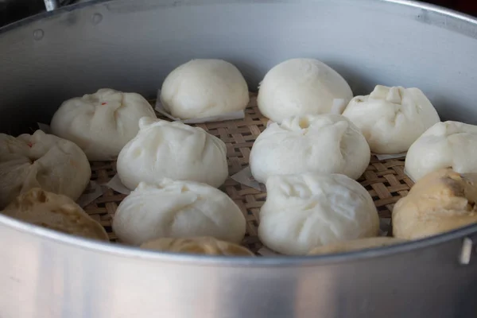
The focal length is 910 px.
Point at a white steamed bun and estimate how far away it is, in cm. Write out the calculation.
Location: (178, 214)
Opposite edges: (116, 214), (242, 214)
Size in the image = 242 - 116 = 126 px
Physical size ≈ 9.1 cm
Distance = focal length * physical size / size in the image = 910 * 9.1 / 126 = 65.7 cm
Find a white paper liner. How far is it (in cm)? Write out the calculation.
Location: (198, 120)
Opposite edges: (154, 108), (242, 118)
Size in the image = sqrt((242 - 154)^2 + (118 - 108)^2) = 89 px
Physical size ≈ 8.2 cm
Distance = focal length * physical size / size in the image = 910 * 8.2 / 89 = 83.8 cm
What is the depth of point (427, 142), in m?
0.736
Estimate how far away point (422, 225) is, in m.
0.639
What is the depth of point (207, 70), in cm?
82.2
